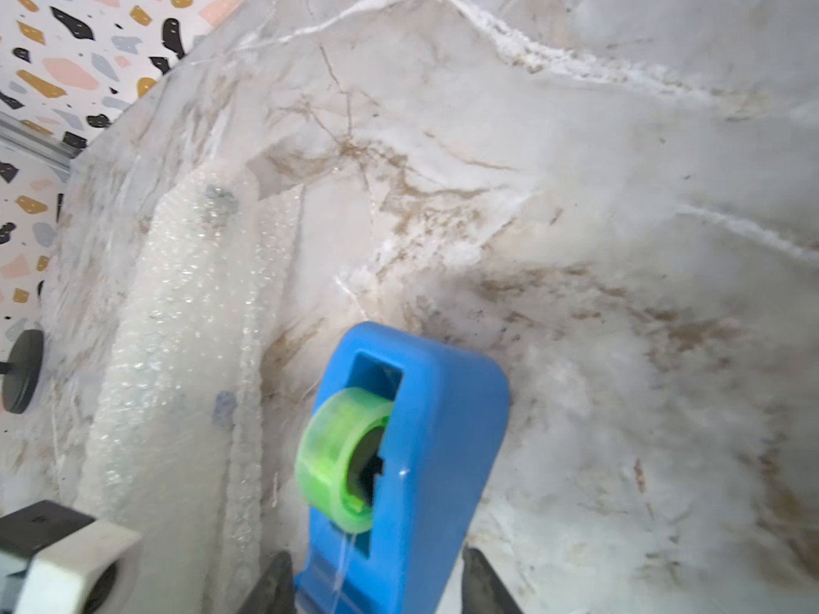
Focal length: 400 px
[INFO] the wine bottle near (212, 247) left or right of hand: Left
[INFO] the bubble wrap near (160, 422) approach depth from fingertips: 12 centimeters
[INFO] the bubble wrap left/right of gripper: Left
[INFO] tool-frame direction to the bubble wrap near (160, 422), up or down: Down
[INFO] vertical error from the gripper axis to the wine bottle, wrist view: Up by 3 centimeters
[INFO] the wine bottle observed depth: 24 centimeters
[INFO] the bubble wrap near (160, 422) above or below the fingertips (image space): Above
